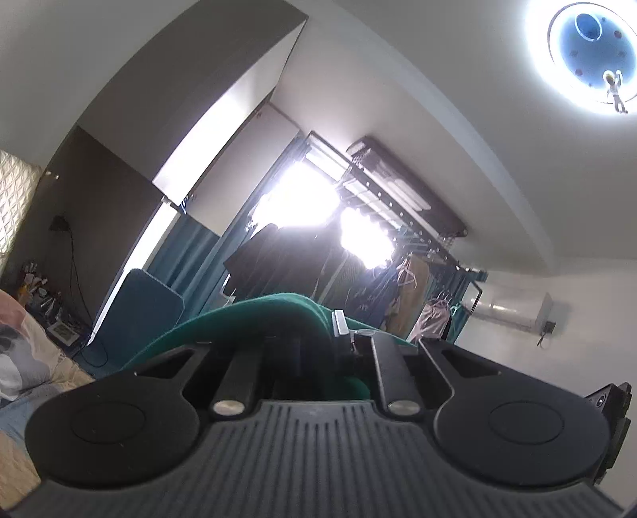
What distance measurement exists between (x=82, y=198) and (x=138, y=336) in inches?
32.12

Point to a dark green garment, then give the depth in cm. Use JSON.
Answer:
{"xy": [255, 319], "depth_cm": 9.6}

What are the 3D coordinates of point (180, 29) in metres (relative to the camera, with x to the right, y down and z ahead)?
(-0.662, -1.086, 1.069)

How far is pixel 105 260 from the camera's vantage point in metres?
1.319

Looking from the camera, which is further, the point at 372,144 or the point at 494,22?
the point at 372,144

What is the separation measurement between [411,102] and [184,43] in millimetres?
1253

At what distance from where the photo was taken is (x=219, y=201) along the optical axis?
2.323m

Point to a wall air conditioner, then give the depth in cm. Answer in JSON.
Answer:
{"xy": [514, 311], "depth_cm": 210.7}

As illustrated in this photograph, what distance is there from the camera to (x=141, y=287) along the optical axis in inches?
55.27

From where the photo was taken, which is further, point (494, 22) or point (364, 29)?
point (364, 29)

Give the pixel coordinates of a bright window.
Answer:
[303, 203]

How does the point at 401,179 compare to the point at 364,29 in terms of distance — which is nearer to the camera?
the point at 364,29

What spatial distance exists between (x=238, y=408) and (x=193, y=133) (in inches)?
53.20

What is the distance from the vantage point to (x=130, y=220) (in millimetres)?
1363

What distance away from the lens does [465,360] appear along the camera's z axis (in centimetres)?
8.0

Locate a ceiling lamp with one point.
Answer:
[593, 52]

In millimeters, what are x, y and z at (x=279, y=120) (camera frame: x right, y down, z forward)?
(-316, -1133, 2433)

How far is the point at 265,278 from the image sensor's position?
1.545 metres

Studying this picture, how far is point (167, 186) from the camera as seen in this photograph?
1.300m

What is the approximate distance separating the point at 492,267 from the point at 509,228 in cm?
81.8

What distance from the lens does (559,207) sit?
1.541m
